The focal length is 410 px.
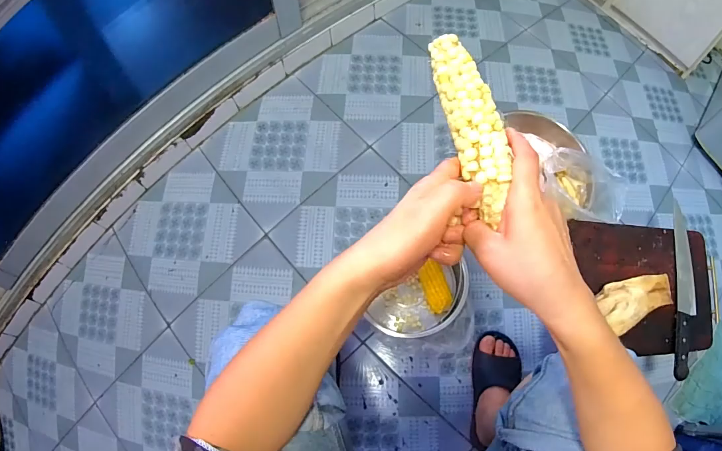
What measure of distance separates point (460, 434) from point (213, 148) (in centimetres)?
83.4

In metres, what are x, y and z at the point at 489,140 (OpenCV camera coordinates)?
(0.100, -0.067, 0.306)

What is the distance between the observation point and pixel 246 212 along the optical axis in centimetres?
88.7

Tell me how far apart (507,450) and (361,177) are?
660mm

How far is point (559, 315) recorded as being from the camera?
10.18 inches

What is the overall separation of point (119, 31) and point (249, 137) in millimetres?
416

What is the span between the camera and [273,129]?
943 millimetres

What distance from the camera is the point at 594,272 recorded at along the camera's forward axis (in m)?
0.64

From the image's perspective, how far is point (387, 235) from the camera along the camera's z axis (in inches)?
11.24

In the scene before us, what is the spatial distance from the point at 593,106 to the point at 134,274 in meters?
1.24

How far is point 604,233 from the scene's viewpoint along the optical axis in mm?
656

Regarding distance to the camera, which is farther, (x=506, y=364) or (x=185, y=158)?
(x=185, y=158)

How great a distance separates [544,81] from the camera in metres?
0.96

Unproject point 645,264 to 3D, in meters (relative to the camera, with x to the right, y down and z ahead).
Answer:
(0.526, 0.081, 0.630)

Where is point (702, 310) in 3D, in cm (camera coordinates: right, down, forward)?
(66.0, 18.4, 58.6)

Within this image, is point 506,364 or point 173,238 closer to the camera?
point 506,364

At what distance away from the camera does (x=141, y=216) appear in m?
0.89

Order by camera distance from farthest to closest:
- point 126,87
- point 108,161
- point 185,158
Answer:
point 185,158, point 108,161, point 126,87

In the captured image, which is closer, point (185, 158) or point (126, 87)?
point (126, 87)

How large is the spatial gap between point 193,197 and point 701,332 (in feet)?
3.67

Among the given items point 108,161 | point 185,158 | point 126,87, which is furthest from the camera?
point 185,158

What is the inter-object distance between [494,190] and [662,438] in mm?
272

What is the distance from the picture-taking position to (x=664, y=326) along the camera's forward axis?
0.58 m
